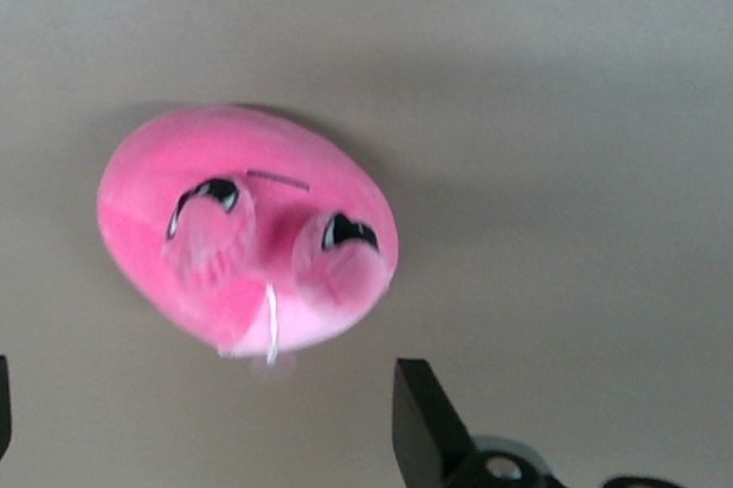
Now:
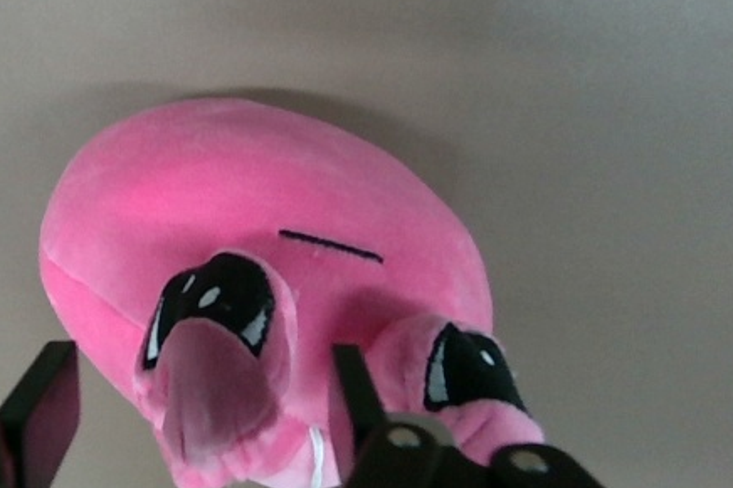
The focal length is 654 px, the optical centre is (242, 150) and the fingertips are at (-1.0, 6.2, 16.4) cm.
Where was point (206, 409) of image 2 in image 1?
[201, 233]
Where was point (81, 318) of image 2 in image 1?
[126, 240]
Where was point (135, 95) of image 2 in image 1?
[160, 107]
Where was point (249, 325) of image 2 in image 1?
[224, 199]
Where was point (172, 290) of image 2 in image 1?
[183, 196]
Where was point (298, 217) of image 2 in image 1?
[259, 163]
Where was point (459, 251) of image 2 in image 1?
[361, 188]
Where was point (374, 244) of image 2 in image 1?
[304, 180]
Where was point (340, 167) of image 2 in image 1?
[286, 138]
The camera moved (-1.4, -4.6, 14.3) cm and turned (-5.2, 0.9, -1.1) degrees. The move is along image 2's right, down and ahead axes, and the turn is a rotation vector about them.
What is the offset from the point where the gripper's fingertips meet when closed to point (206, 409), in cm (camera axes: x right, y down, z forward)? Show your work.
Same point in image 1: (201, 233)
Lens distortion: small
With the camera's turn undone = (201, 233) rotated by (5.2, -0.9, 1.1) degrees = (190, 172)
Parallax in y = 172 - 409 = -237 px
Pixels from centre = 172 - 150 = 22 px
Depth = (focal length * move down - pixels from centre * move ahead) / parallax = (654 * (-4.6) - 22 * 14.3) / (-237) = (-3008.4 - 314.6) / (-237) = -3323 / (-237) = 14.0 cm
Right of the camera = (x - centre x) * depth / focal length = (206 - 242) * 14.0 / 654 = -0.8 cm
Down from the camera = (y - centre y) * depth / focal length = (409 - 150) * 14.0 / 654 = 5.5 cm
From the fingertips = (right, down, depth) - fingertips = (-0.8, 5.5, 14.0) - (-1.0, 6.2, 16.4) = (0.2, -0.7, -2.4) cm
Between the fingers? yes
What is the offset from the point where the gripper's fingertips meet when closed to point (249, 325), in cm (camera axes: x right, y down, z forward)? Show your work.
Same point in image 1: (224, 199)
Lens distortion: small
With the camera's turn undone = (224, 199) rotated by (5.2, -0.9, 1.1) degrees = (213, 139)
Parallax in y = 139 - 325 = -186 px
Pixels from centre = 139 - 150 = -11 px
Depth = (focal length * move down - pixels from centre * move ahead) / parallax = (654 * (-4.6) - (-11) * 14.3) / (-186) = (-3008.4 - (-157.3)) / (-186) = -2851.1 / (-186) = 15.3 cm
Right of the camera = (x - centre x) * depth / focal length = (249 - 242) * 15.3 / 654 = 0.2 cm
Down from the camera = (y - centre y) * depth / focal length = (325 - 150) * 15.3 / 654 = 4.1 cm
From the fingertips = (right, down, depth) - fingertips = (0.2, 4.1, 15.3) - (-1.0, 6.2, 16.4) = (1.2, -2.1, -1.1) cm
Between the fingers? no
